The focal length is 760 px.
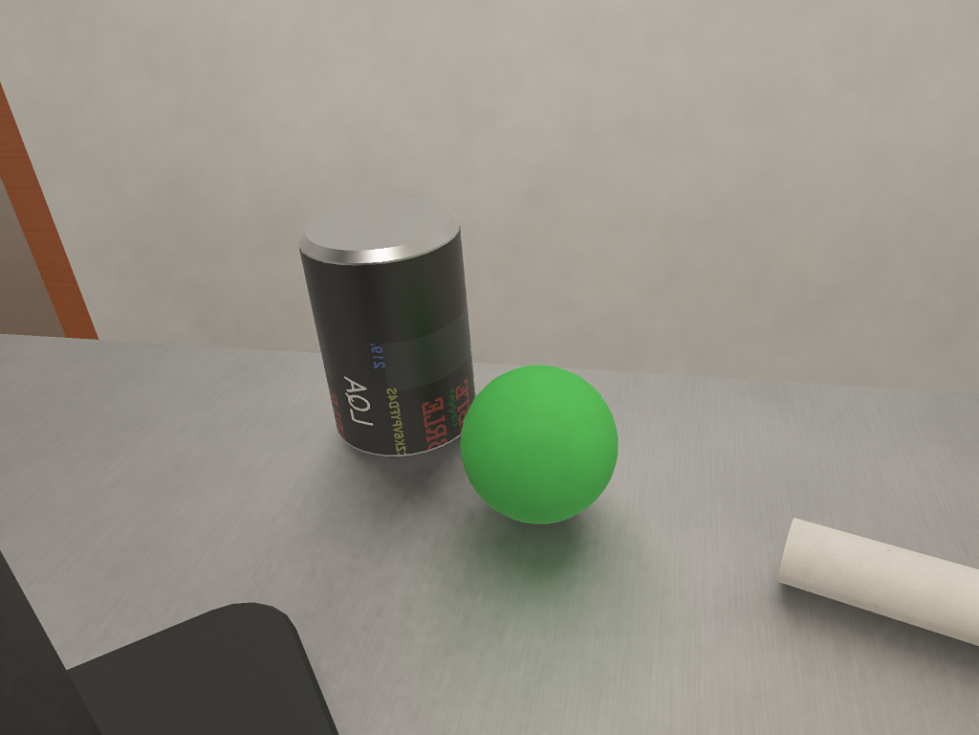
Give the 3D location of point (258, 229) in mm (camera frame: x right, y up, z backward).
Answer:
(-188, 112, -618)

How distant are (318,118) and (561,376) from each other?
1.138 feet

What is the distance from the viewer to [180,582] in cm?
31.4

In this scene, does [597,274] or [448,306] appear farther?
[597,274]

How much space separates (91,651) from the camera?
287 millimetres

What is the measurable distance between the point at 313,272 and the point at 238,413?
12.6 cm

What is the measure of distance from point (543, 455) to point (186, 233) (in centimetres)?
46.5

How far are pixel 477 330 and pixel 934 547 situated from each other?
1.259 feet

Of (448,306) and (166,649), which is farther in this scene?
(448,306)

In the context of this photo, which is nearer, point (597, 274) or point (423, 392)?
point (423, 392)

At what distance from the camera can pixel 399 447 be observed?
1.204ft

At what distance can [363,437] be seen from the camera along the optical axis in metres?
0.369

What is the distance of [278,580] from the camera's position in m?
0.311

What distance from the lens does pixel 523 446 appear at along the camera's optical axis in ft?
0.953

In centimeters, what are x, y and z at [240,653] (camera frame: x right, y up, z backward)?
(-8.8, -10.1, -26.9)

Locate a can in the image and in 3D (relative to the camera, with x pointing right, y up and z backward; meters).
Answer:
(391, 322), at (-0.043, 0.019, -0.332)

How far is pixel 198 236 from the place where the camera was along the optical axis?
2.083 feet

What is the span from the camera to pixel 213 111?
57.2cm
